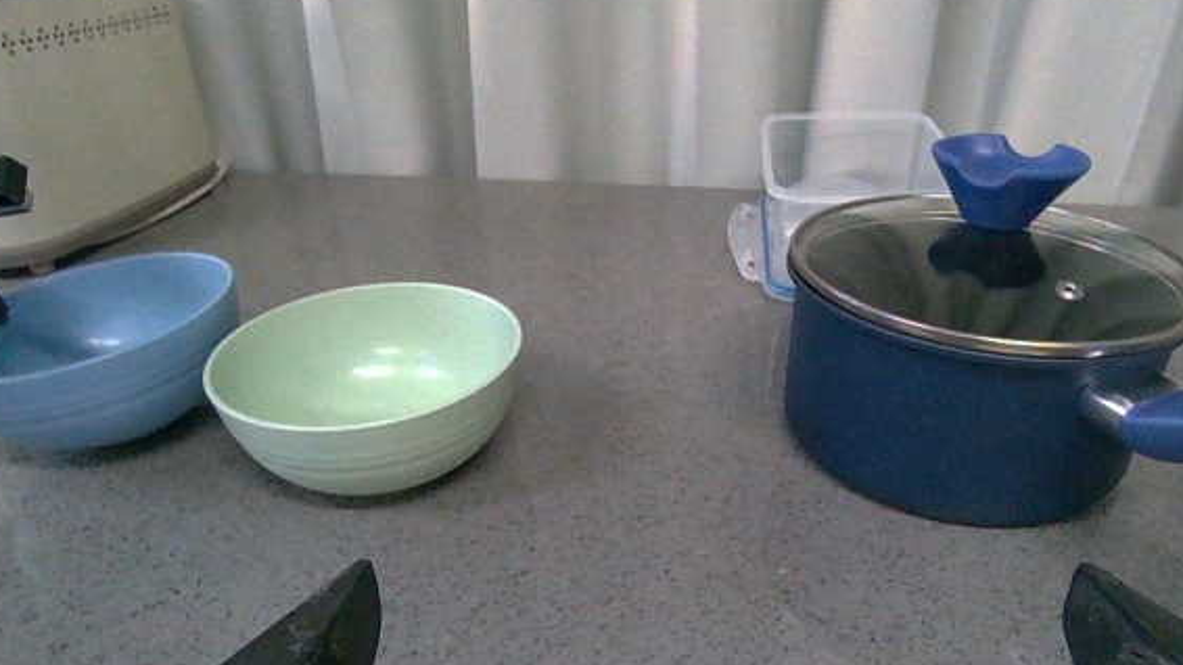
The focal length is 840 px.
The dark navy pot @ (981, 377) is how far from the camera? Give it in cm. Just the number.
30.7
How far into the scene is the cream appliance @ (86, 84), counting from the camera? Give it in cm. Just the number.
60.4
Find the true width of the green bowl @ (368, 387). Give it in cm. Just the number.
12.4
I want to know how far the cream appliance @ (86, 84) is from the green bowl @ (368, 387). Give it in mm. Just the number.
393
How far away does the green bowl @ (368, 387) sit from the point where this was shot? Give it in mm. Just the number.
423
